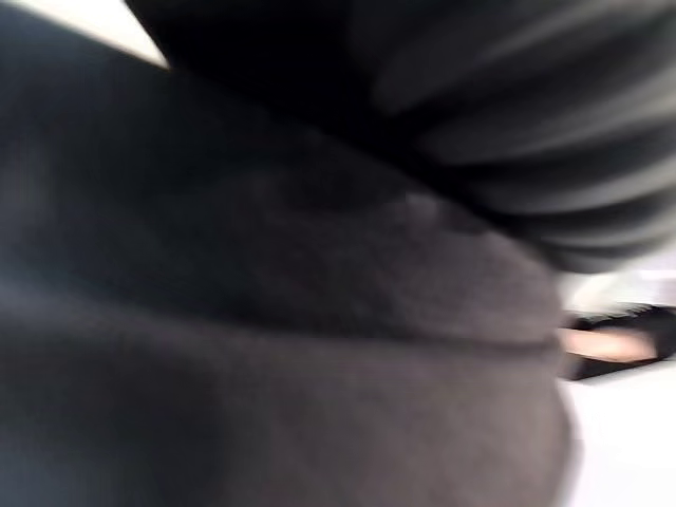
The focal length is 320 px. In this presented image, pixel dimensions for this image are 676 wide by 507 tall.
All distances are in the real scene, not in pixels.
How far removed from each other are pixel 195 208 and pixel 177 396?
4.5cm

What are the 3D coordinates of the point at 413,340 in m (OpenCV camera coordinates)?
(0.018, 0.021, 0.089)

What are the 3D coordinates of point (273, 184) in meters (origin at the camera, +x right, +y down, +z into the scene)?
(-0.020, -0.022, 0.087)

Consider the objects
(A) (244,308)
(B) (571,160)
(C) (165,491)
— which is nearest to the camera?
(C) (165,491)

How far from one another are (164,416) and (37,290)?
0.040 metres

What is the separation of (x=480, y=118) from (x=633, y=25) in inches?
2.09

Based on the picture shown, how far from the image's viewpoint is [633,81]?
2.68 inches

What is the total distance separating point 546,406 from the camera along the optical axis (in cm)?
10.6

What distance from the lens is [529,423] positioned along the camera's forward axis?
0.104 m

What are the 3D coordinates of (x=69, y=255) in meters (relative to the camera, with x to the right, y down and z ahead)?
(-0.065, -0.002, 0.075)

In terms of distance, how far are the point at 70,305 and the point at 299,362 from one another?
55 millimetres

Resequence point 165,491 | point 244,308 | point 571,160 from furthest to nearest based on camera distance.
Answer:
point 571,160
point 244,308
point 165,491

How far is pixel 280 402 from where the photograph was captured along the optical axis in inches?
3.35

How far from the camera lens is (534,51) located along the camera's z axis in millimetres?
68

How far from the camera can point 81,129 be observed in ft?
0.269

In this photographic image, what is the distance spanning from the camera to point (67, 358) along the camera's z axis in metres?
0.066

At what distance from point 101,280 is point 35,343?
0.67 inches

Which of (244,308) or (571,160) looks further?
(571,160)

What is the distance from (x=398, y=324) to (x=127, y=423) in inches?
2.62

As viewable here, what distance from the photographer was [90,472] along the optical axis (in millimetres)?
60

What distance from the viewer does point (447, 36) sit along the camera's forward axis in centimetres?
7.8

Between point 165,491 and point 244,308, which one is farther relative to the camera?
point 244,308

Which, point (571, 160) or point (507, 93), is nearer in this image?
point (507, 93)
